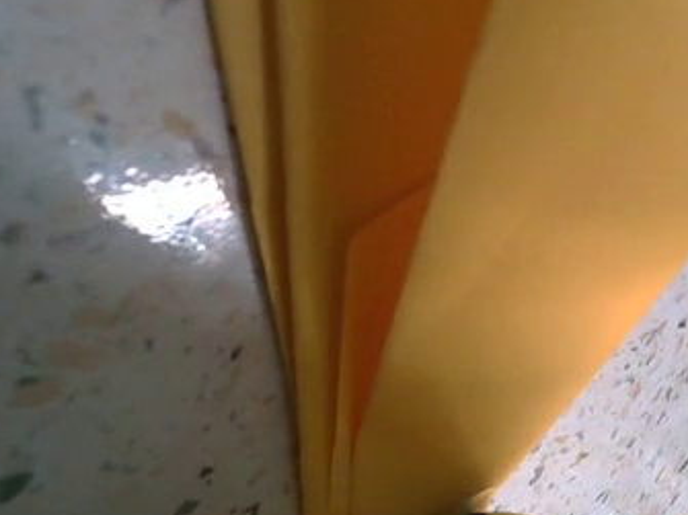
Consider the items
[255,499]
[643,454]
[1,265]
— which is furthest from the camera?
[643,454]

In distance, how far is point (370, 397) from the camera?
0.225 feet

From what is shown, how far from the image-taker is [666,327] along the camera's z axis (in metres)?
0.114

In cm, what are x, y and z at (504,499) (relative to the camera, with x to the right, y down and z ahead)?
(2.0, 3.1, 9.9)

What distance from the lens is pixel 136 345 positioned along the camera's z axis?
5.4 cm

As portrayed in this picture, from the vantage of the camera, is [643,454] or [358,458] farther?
[643,454]

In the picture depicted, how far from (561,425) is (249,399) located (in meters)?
0.054

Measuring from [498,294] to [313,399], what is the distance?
0.019 m

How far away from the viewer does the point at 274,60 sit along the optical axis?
0.168 ft

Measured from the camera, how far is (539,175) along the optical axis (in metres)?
0.064

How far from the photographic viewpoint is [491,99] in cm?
5.8

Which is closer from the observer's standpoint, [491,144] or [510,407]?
[491,144]

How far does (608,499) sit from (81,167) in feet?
0.352

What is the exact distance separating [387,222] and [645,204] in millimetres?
29

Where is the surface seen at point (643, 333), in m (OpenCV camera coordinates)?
(0.042, 0.011, 0.108)

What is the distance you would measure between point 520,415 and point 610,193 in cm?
2.9

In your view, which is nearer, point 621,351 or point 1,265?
point 1,265

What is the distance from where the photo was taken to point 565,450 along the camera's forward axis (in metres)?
0.106

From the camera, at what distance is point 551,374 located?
8.5cm

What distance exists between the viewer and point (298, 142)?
0.179 feet

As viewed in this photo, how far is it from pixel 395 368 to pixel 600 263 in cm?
2.4

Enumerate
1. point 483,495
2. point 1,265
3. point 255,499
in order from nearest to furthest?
point 1,265, point 255,499, point 483,495

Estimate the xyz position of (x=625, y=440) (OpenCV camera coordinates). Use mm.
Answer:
(44, 29, 120)
